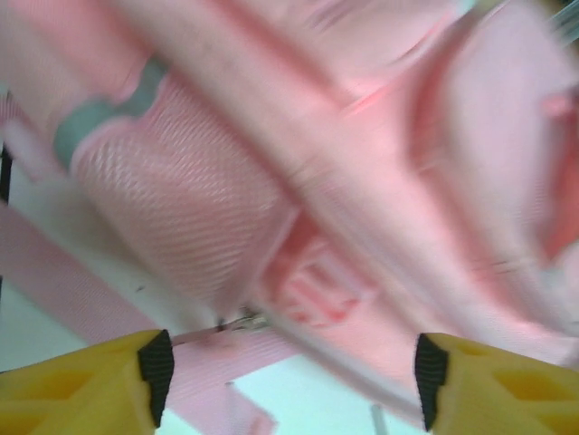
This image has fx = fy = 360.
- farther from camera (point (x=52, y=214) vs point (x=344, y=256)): point (x=52, y=214)
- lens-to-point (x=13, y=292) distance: 6 inches
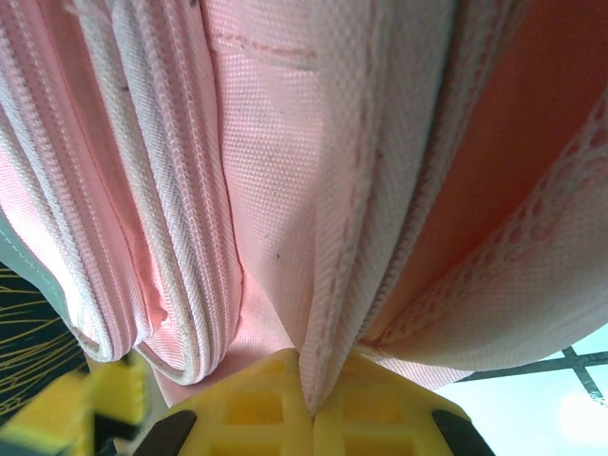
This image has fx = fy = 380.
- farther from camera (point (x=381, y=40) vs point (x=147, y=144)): point (x=147, y=144)
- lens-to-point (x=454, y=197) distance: 3 inches
